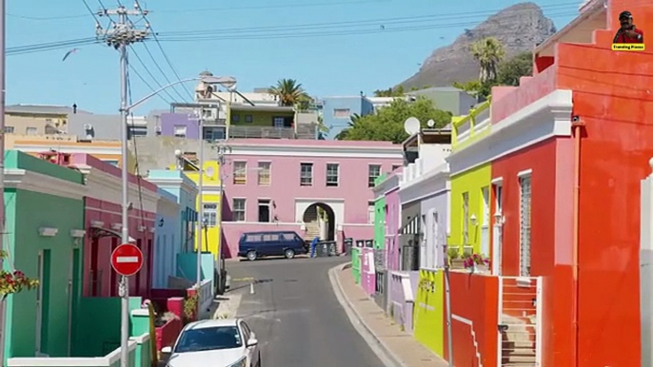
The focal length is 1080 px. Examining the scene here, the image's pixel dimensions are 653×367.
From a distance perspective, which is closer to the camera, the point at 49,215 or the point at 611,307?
the point at 611,307

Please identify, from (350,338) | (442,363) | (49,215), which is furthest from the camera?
(350,338)

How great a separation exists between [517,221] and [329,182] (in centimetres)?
5039

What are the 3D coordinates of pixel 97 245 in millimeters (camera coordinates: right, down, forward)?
(-5747, 1565, 27031)

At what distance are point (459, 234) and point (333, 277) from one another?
28093 millimetres

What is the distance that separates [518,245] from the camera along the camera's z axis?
2152 cm

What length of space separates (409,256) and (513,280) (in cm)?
1623

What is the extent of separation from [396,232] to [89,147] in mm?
19386

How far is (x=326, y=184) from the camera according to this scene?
71688 millimetres

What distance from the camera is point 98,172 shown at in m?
25.5

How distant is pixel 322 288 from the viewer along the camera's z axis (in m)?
50.8

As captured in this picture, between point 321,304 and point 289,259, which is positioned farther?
point 289,259

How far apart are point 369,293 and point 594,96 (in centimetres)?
2947

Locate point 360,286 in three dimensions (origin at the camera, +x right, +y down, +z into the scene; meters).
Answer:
(1.60, 4.90, 51.06)

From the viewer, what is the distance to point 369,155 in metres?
71.4

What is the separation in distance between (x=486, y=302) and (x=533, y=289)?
101cm

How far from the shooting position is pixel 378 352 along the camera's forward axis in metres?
30.9

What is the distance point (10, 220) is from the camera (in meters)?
18.8

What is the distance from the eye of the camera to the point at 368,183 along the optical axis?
71625mm

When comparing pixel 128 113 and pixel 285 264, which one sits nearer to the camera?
pixel 128 113

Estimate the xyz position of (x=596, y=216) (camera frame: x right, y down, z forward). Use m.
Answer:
(4.58, 0.56, 18.28)

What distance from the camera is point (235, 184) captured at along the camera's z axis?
7081 cm

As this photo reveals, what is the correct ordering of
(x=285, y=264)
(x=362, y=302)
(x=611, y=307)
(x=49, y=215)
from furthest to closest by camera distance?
(x=285, y=264), (x=362, y=302), (x=49, y=215), (x=611, y=307)
